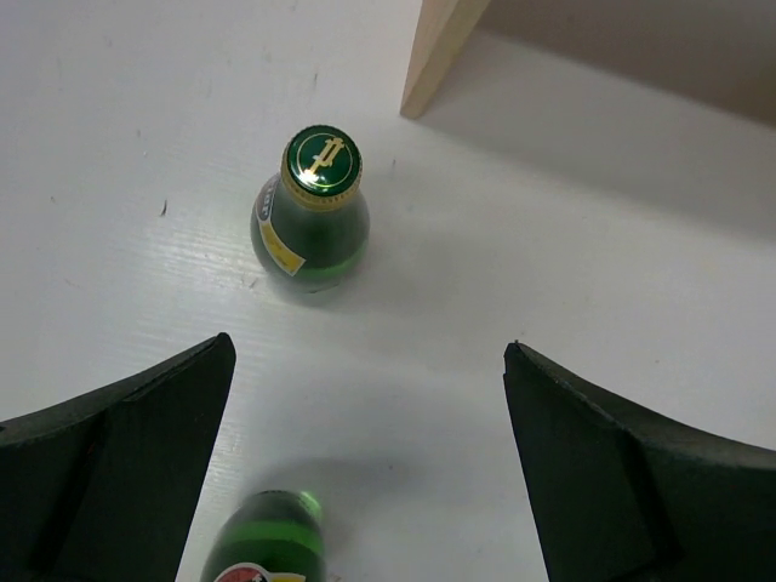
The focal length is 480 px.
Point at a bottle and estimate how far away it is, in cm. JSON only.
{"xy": [270, 542], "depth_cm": 25.1}
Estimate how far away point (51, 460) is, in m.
0.070
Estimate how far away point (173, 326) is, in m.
0.322
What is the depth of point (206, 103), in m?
0.336
